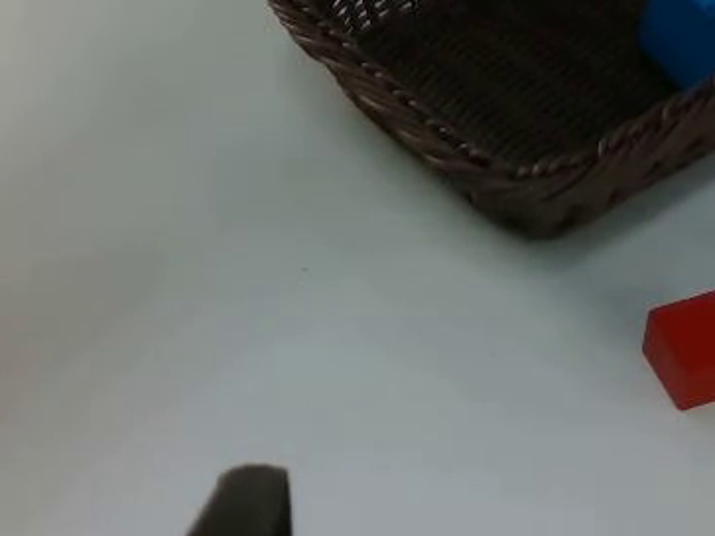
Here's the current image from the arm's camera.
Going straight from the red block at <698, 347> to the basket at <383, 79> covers 6 inches.
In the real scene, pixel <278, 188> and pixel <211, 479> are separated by 6 inches, point to point.
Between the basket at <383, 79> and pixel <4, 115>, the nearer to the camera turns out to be the basket at <383, 79>.
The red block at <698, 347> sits 17 inches from the camera.
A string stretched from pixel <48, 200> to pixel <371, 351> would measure 7 inches.
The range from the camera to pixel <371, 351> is 19 inches.
